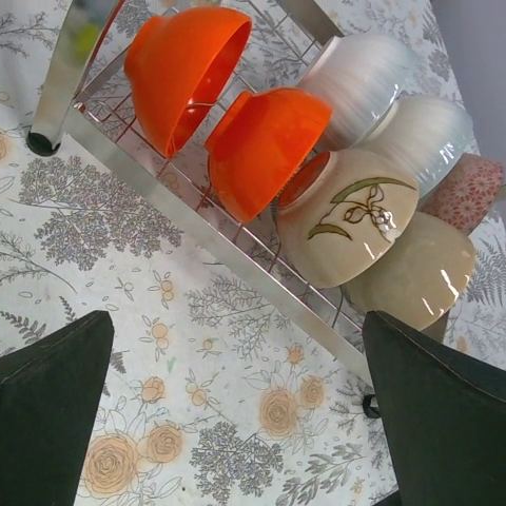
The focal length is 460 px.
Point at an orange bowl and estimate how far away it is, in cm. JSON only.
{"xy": [187, 47], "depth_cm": 27.9}
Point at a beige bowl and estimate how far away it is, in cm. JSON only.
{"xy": [410, 287], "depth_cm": 34.1}
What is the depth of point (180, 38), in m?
0.282
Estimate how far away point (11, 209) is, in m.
0.316
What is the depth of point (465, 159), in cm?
42.1
